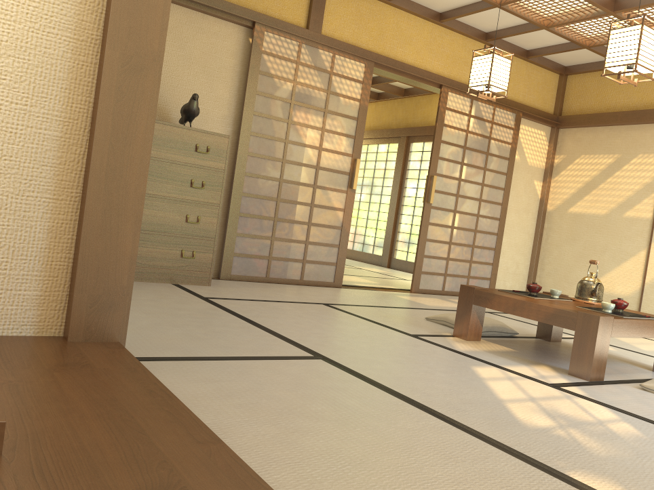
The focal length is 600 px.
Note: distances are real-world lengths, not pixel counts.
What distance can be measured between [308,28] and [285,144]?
111cm

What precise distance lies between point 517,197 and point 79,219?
6.36 m

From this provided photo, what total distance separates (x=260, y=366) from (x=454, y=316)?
7.46 feet

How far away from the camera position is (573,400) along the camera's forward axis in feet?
8.96

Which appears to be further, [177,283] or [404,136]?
[404,136]

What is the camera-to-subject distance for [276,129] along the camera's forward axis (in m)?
5.42

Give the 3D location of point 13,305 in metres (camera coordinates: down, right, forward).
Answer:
(0.20, -1.01, 1.93)

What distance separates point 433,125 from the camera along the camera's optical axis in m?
9.59

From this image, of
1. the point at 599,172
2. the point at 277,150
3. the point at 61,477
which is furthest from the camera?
the point at 599,172

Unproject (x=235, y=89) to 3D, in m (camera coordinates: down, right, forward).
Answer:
(-1.37, -0.80, 5.27)

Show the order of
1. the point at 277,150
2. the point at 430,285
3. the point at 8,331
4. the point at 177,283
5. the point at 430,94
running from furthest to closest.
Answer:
the point at 430,94 → the point at 430,285 → the point at 277,150 → the point at 177,283 → the point at 8,331

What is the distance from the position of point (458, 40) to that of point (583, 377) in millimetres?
4530

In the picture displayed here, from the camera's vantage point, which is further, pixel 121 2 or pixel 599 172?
pixel 599 172

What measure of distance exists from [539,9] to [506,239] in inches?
107

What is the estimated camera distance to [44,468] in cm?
108

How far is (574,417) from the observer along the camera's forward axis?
7.99 feet

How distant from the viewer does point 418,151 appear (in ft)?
32.2

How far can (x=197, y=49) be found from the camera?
5.04 metres

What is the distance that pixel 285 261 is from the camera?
5632 mm

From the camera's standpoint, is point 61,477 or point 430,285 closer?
point 61,477

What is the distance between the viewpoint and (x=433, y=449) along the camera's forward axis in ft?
6.03

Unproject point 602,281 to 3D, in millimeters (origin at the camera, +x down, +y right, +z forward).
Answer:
(424, 3195, 7014)

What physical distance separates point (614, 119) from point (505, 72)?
295cm
